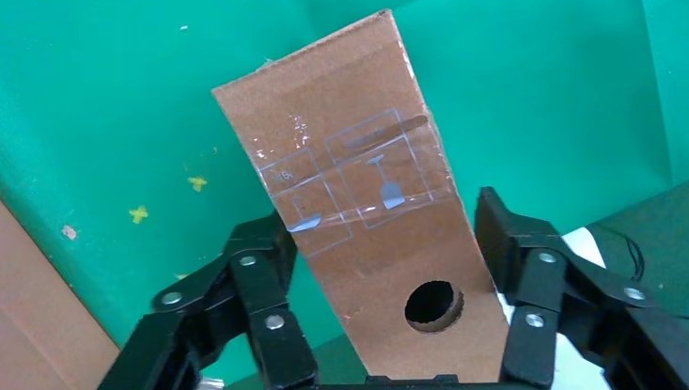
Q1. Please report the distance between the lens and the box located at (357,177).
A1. The camera is 12.3 cm from the box located at (357,177).

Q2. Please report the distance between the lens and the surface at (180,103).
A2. The camera is 21.4 cm from the surface at (180,103).

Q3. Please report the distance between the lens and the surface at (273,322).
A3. The camera is 9.5 cm from the surface at (273,322).

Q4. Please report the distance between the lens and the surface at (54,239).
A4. The camera is 24.5 cm from the surface at (54,239).

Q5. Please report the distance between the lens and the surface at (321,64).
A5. The camera is 11.3 cm from the surface at (321,64).

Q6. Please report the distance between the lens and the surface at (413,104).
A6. The camera is 11.5 cm from the surface at (413,104).

